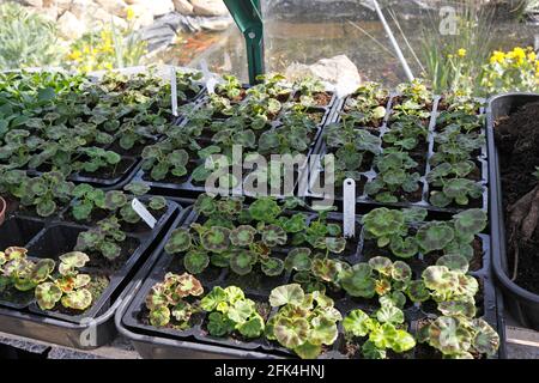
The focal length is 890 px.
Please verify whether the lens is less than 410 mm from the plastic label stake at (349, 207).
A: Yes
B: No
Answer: B: No
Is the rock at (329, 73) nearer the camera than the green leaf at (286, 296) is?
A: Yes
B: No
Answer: B: No
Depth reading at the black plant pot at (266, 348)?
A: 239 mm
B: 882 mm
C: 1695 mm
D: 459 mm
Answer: B: 882 mm
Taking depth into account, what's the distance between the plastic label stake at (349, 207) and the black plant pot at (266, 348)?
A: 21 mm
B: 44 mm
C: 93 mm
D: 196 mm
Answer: D: 196 mm
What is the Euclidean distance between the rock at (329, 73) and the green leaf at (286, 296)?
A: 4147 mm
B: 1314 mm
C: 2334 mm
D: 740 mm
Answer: B: 1314 mm
